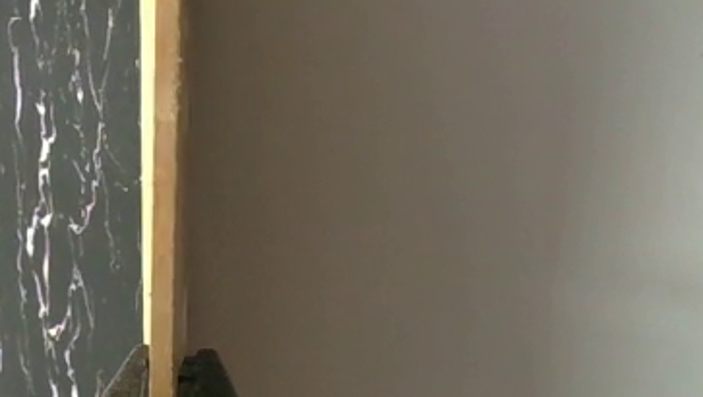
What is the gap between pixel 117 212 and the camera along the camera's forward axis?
0.46 meters

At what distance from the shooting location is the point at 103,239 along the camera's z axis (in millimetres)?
468

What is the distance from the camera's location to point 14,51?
1.763 ft

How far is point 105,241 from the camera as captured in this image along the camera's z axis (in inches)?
18.34

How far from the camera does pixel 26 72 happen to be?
526 millimetres

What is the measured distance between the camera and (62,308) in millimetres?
519
